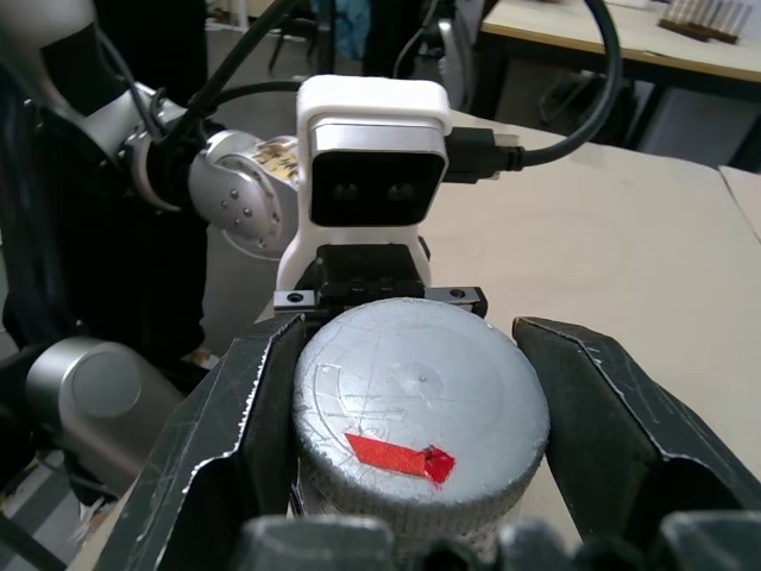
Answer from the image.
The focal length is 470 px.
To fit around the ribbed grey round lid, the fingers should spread 4 centimetres.
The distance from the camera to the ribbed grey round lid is 8 centimetres.
